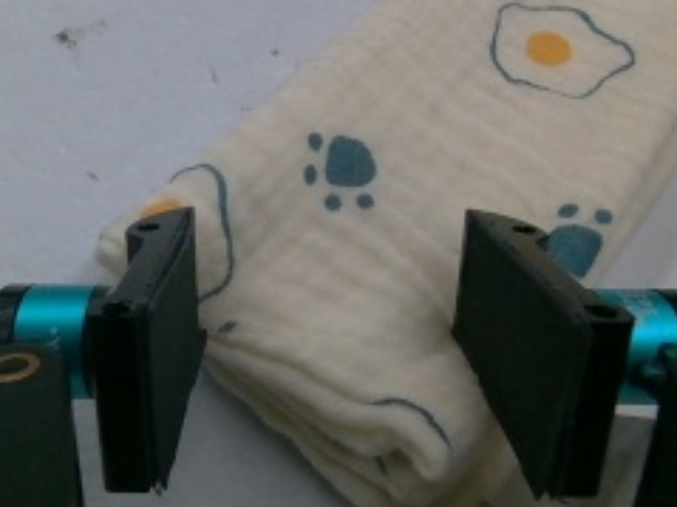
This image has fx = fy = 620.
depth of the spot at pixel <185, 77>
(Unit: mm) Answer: It's roughly 145 mm from the lens.
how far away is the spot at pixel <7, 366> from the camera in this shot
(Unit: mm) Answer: 66 mm.
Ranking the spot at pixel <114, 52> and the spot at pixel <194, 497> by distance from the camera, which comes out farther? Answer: That would be the spot at pixel <114, 52>.
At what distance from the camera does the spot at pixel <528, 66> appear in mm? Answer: 159 mm or so.
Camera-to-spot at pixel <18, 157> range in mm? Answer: The spot at pixel <18, 157> sits about 128 mm away.
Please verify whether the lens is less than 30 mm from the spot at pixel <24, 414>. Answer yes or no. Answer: No.
